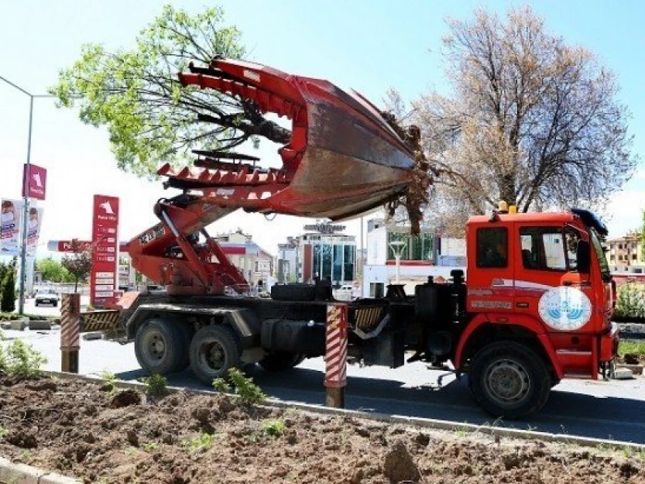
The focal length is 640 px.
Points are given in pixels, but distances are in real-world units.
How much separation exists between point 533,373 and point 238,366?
438 centimetres

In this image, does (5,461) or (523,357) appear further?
(523,357)

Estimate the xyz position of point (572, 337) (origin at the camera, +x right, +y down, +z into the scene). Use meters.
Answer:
(3.18, 1.21, 8.32)

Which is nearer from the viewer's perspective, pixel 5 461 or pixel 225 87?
pixel 5 461

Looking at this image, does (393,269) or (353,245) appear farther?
(353,245)

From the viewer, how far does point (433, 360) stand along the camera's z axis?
9577 mm

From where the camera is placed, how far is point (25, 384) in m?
8.31

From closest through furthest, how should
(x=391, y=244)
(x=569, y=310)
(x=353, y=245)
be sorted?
(x=569, y=310), (x=391, y=244), (x=353, y=245)

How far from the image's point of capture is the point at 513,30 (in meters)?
23.4

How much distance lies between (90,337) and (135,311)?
655 centimetres

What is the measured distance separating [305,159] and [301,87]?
43.4 inches

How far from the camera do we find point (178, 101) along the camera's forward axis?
16.2 meters

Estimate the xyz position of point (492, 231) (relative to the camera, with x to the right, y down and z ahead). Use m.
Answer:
(2.29, -0.14, 8.81)

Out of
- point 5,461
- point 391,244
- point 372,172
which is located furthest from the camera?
point 391,244

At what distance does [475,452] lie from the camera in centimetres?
565

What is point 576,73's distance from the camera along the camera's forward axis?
73.6 ft

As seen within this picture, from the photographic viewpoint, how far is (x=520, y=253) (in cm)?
860

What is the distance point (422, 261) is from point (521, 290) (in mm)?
45234

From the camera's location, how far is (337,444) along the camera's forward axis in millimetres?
5854

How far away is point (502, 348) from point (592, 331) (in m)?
1.12

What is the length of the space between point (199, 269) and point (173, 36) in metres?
7.94

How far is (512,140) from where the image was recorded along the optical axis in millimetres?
22290

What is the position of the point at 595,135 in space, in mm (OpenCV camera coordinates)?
(9433, -3667, 22648)
